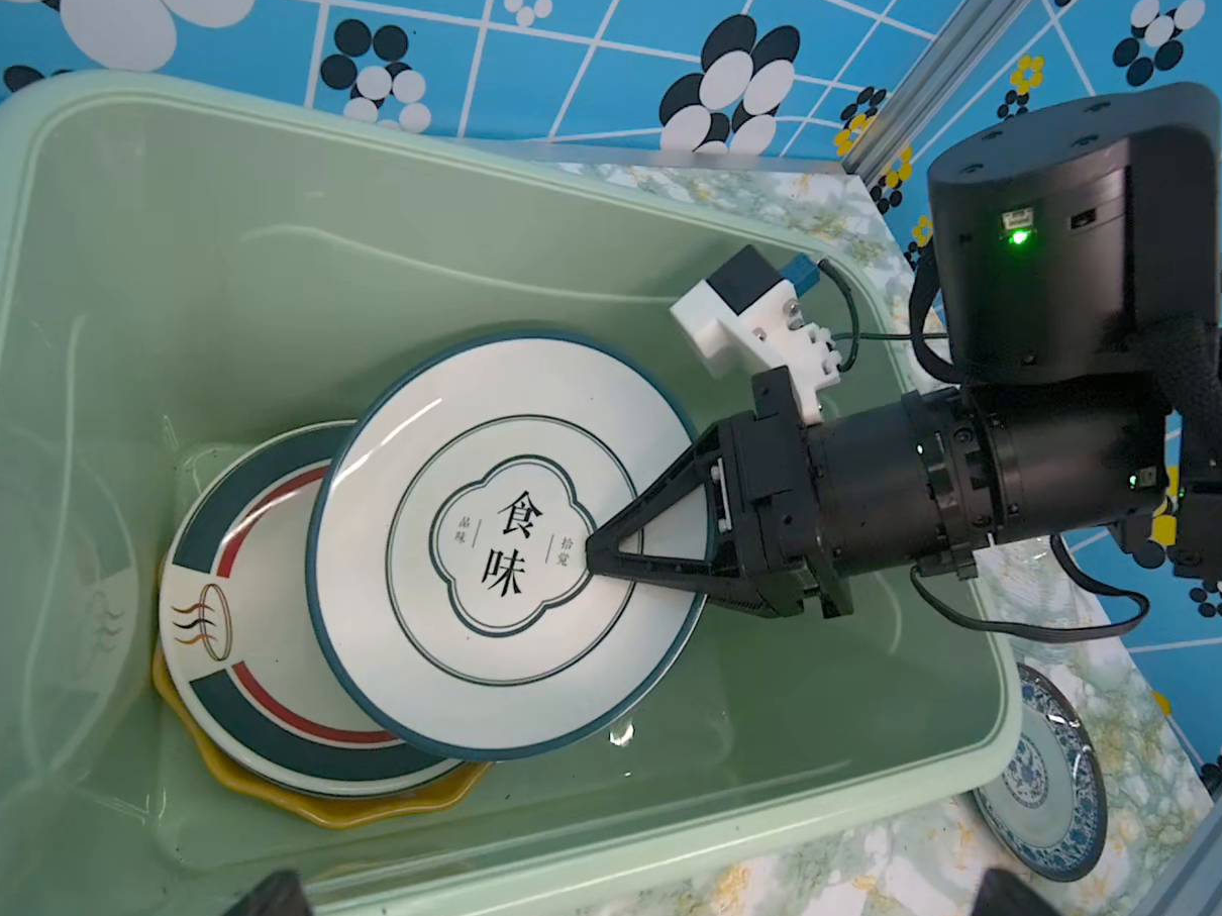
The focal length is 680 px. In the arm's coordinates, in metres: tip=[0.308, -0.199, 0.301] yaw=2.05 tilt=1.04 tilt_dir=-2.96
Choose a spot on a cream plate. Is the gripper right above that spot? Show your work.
Cream plate: at (496, 649)
Going straight down, the gripper lands at: (461, 912)
Gap right in the image ≈ 0.026 m
Gap up in the image ≈ 0.096 m
Image right, in the arm's axes = (cos(yaw), sin(yaw)) = (cos(2.05), sin(2.05)) = (-0.461, 0.887)
Image up, in the arm's axes = (-sin(yaw), cos(yaw)) = (-0.887, -0.461)
Move = gap right * image right + gap up * image up = 0.026 * (-0.461, 0.887) + 0.096 * (-0.887, -0.461) = (-0.097, -0.021) m
Goal = tip + move = (0.308, -0.199) + (-0.097, -0.021) = (0.211, -0.220) m
Length of the move = sqrt((-0.097)^2 + (-0.021)^2) = 0.099 m
Lined up (within 0.02 m)? 0.099 >= 0.02, so no
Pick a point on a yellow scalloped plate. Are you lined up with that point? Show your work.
Yellow scalloped plate: at (334, 814)
Going straight down, the gripper lands at: (461, 912)
Gap right in the image ≈ -0.022 m
Gap up in the image ≈ 0.040 m
Image right, in the arm's axes = (cos(yaw), sin(yaw)) = (cos(2.05), sin(2.05)) = (-0.461, 0.887)
Image up, in the arm's axes = (-sin(yaw), cos(yaw)) = (-0.887, -0.461)
Move = gap right * image right + gap up * image up = -0.022 * (-0.461, 0.887) + 0.040 * (-0.887, -0.461) = (-0.025, -0.038) m
Goal = tip + move = (0.308, -0.199) + (-0.025, -0.038) = (0.283, -0.237) m
Length of the move = sqrt((-0.025)^2 + (-0.038)^2) = 0.045 m
Lined up (within 0.02 m)? 0.045 >= 0.02, so no
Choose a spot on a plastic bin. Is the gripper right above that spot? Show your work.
Plastic bin: at (226, 253)
Going straight down, the gripper lands at: (461, 912)
Gap right in the image ≈ -0.107 m
Gap up in the image ≈ 0.217 m
Image right, in the arm's axes = (cos(yaw), sin(yaw)) = (cos(2.05), sin(2.05)) = (-0.461, 0.887)
Image up, in the arm's axes = (-sin(yaw), cos(yaw)) = (-0.887, -0.461)
Move = gap right * image right + gap up * image up = -0.107 * (-0.461, 0.887) + 0.217 * (-0.887, -0.461) = (-0.143, -0.195) m
Goal = tip + move = (0.308, -0.199) + (-0.143, -0.195) = (0.165, -0.394) m
Length of the move = sqrt((-0.143)^2 + (-0.195)^2) = 0.242 m
Lined up (within 0.02 m)? 0.242 >= 0.02, so no
